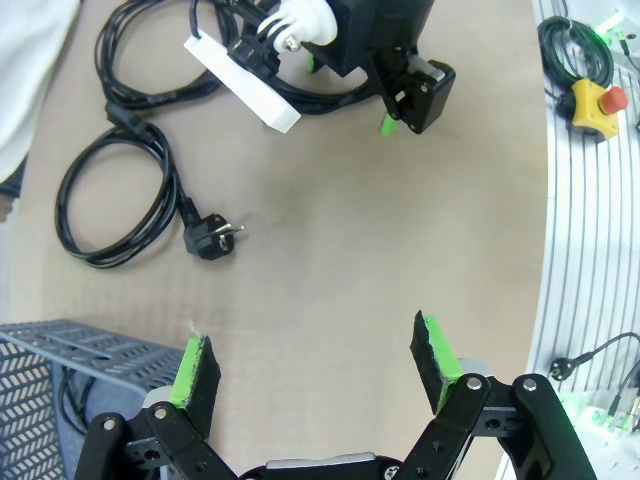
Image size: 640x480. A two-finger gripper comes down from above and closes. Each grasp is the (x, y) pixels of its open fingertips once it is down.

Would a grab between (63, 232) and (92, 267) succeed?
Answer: No

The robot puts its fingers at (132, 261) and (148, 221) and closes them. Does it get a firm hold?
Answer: No

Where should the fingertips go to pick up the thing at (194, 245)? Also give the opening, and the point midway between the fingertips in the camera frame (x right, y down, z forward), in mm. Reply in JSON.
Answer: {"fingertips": [[138, 218], [165, 244]], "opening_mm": 40, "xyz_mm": [-163, -13, 323]}

